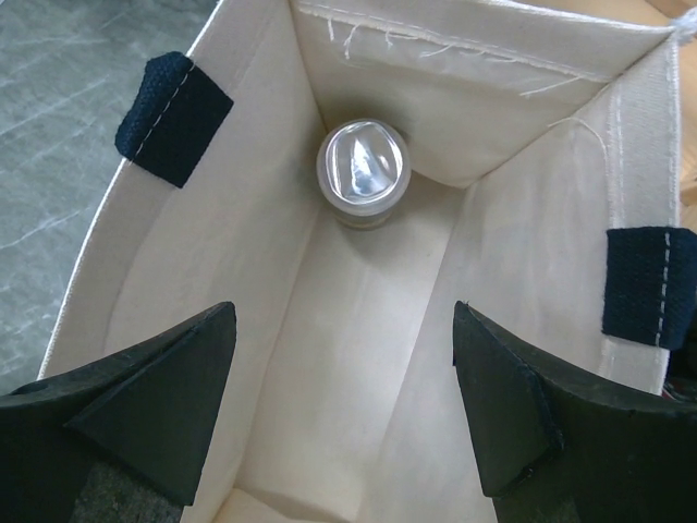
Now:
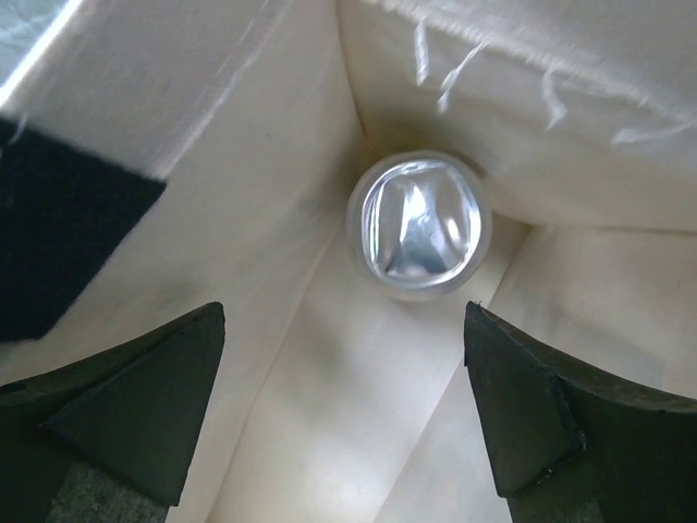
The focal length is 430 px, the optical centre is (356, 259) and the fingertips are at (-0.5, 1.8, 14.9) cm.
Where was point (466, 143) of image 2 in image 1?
[389, 113]
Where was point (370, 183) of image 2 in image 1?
[328, 142]
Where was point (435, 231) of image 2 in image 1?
[373, 164]
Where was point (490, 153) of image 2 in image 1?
[404, 116]
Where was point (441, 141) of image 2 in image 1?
[373, 114]
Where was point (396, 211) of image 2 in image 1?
[347, 154]
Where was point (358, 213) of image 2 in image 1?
[324, 163]
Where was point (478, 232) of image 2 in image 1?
[401, 164]
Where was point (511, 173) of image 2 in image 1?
[423, 130]
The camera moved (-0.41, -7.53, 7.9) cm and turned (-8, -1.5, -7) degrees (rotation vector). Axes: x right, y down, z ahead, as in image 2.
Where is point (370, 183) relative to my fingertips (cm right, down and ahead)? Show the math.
Same point in image 1: (328, 142)
Lens distortion: small
Without the rotation = (328, 142) rotated by (8, 1.5, 7) degrees = (357, 73)
Shift in y = 73 - 183 = -110 px
Pixels from centre = 73 - 259 = -186 px
Depth = (focal length · move down - pixels from centre · move ahead) / shift = (430 · (-7.53) - (-186) · 7.9) / (-110) = (-3237.9 - (-1469.4)) / (-110) = -1768.5 / (-110) = 16.1 cm
Right of the camera = (x - centre x) · depth / focal length = (370 - 356) · 16.1 / 430 = 0.5 cm
Down from the camera = (y - centre y) · depth / focal length = (183 - 259) · 16.1 / 430 = -2.8 cm
From the fingertips = (right, down, depth) - fingertips = (0.5, -2.8, 16.1) - (-0.5, 1.8, 14.9) = (1.0, -4.6, 1.2) cm
Between the fingers? no
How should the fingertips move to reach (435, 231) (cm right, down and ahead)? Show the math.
Same point in image 1: (373, 164)
Lens distortion: small
Without the rotation = (373, 164) rotated by (8, 1.5, 7) degrees = (401, 102)
Shift in y = 102 - 231 = -129 px
Pixels from centre = 102 - 259 = -157 px
Depth = (focal length · move down - pixels from centre · move ahead) / shift = (430 · (-7.53) - (-157) · 7.9) / (-129) = (-3237.9 - (-1240.3)) / (-129) = -1997.6 / (-129) = 15.5 cm
Right of the camera = (x - centre x) · depth / focal length = (435 - 356) · 15.5 / 430 = 2.8 cm
Down from the camera = (y - centre y) · depth / focal length = (231 - 259) · 15.5 / 430 = -1.0 cm
From the fingertips = (right, down, depth) - fingertips = (2.8, -1.0, 15.5) - (-0.5, 1.8, 14.9) = (3.3, -2.8, 0.6) cm
Between the fingers? no
